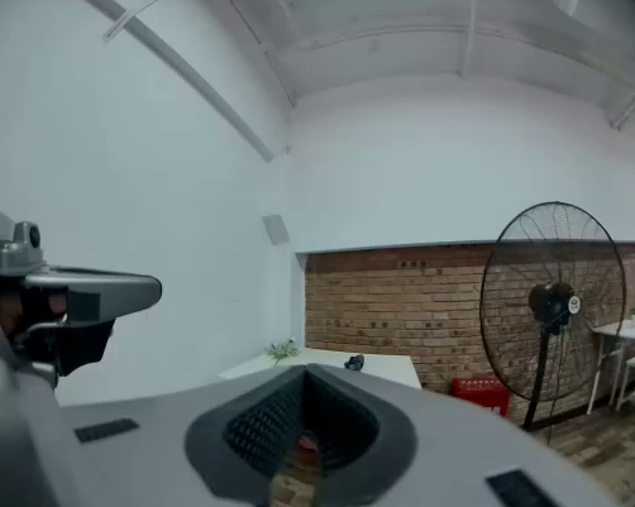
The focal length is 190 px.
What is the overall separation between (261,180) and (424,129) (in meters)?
1.311

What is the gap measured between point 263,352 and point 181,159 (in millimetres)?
1186

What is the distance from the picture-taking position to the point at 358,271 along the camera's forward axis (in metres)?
1.365

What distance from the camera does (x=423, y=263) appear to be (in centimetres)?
123.7

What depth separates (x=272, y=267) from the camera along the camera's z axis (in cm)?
134.1

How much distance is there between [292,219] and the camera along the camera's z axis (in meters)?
1.399

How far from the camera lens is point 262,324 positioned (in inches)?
45.50

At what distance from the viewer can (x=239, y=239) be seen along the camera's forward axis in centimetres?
105.1

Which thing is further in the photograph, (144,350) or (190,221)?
(190,221)

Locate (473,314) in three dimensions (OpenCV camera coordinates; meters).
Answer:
(1.052, 0.382, 1.049)

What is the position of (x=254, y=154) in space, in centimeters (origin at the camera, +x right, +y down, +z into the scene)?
(-43.5, -71.1, 125.1)

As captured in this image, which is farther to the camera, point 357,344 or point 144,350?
point 357,344

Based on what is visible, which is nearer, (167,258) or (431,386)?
(167,258)

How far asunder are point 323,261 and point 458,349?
1.153 metres

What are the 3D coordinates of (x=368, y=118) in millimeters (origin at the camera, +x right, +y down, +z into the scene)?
(442, -1150, 1438)

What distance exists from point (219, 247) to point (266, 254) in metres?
0.421

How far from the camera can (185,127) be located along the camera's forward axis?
71.1 centimetres

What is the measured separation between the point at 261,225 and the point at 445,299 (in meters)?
1.342

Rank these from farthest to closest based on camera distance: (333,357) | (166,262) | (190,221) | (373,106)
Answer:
1. (373,106)
2. (333,357)
3. (190,221)
4. (166,262)

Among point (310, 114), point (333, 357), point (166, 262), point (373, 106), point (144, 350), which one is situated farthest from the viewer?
point (310, 114)

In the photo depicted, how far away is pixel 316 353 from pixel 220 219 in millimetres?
935

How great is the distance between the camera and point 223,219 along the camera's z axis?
941 millimetres

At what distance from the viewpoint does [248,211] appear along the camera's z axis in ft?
3.760
